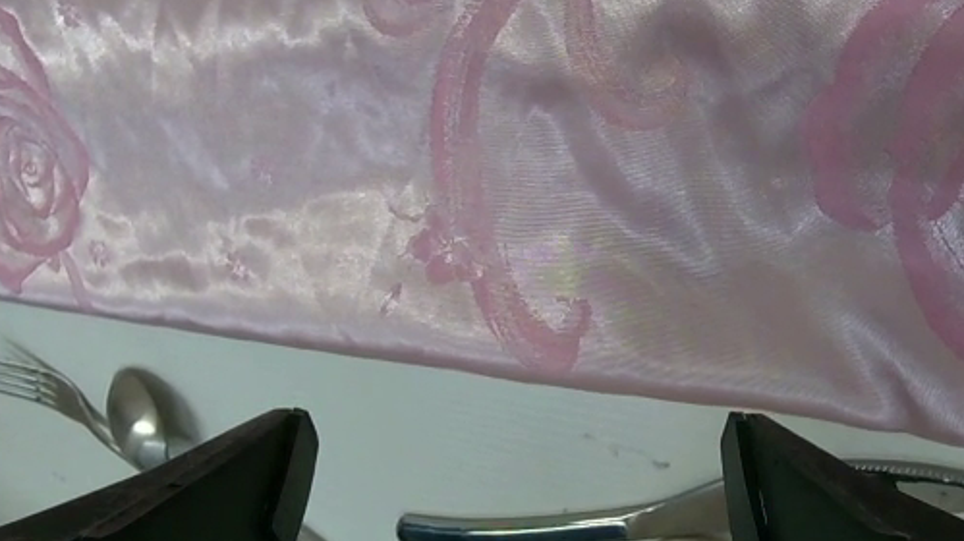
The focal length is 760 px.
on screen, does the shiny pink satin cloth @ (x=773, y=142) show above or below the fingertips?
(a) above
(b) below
(a)
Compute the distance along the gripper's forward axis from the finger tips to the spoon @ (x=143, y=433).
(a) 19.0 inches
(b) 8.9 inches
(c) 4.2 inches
(c)
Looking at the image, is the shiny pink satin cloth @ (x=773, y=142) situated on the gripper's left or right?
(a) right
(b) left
(a)
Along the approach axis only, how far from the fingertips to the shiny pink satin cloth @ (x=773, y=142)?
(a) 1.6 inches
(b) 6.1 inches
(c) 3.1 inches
(c)
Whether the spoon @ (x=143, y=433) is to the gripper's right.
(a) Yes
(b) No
(b)
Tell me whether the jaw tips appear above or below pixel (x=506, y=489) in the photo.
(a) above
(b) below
(a)
